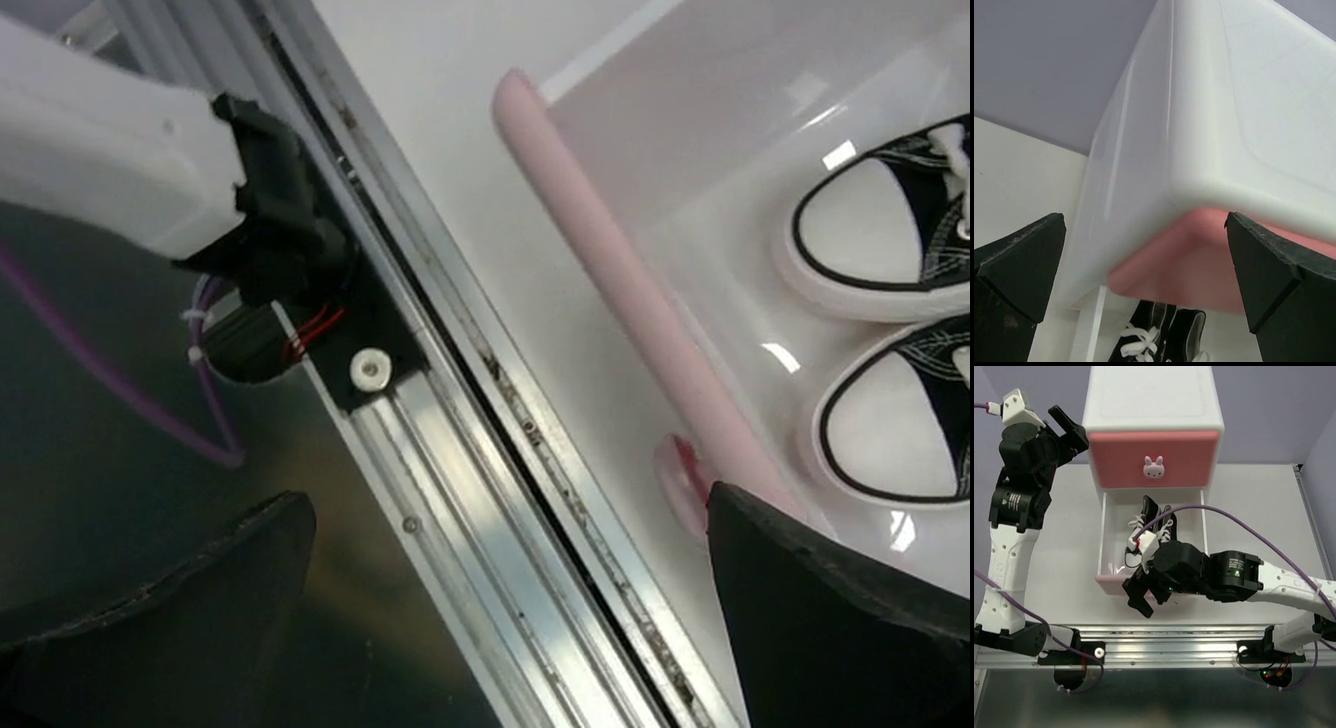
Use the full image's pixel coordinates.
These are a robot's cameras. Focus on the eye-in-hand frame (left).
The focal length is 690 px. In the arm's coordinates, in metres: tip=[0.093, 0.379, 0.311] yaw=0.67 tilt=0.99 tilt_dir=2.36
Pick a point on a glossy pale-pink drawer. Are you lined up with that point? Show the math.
Glossy pale-pink drawer: pixel (614, 265)
Going straight down, the gripper lands at: (609, 489)
Gap right in the picture ≈ 0.021 m
Gap up in the picture ≈ 0.065 m
Picture right, in the arm's axes = (cos(yaw), sin(yaw)) = (cos(0.67), sin(0.67)) = (0.784, 0.621)
Picture up, in the arm's axes = (-sin(yaw), cos(yaw)) = (-0.621, 0.784)
Move = gap right × picture right + gap up × picture up = 0.021 × (0.784, 0.621) + 0.065 × (-0.621, 0.784) = (-0.024, 0.064) m
Goal = tip + move = (0.093, 0.379) + (-0.024, 0.064) = (0.069, 0.443) m
Distance to move = √((-0.024)² + 0.064²) = 0.068 m
Lined up (within 0.02 m)? 0.068 ≥ 0.02, so no
